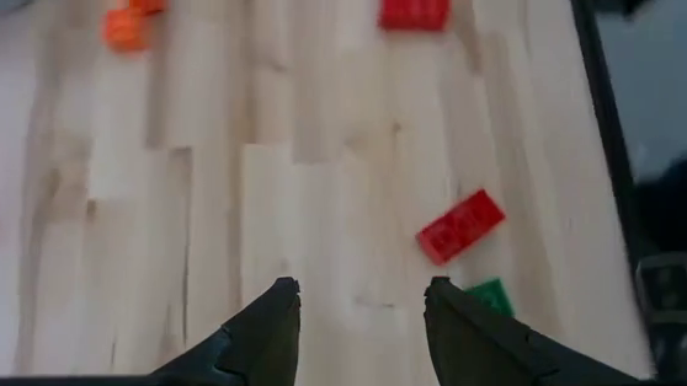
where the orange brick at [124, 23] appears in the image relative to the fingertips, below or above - Above.
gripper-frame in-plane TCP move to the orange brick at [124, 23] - Left by 191 mm, then up by 104 mm.
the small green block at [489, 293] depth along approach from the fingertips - 167 mm.
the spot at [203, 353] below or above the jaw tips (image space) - Below.
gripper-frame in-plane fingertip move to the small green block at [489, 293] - Right by 111 mm, then down by 95 mm.
